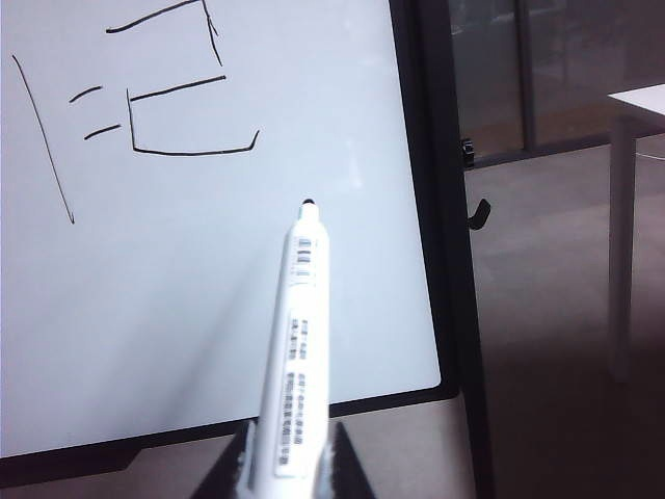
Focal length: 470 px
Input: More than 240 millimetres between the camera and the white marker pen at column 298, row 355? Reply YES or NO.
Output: NO
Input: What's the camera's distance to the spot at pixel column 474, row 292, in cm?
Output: 39.0 centimetres
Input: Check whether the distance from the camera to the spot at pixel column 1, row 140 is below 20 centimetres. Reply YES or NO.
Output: NO
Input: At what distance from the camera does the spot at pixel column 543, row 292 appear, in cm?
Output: 164.4 centimetres
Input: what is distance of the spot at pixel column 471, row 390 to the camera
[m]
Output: 0.427 metres
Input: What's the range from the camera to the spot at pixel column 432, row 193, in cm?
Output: 36.8 centimetres
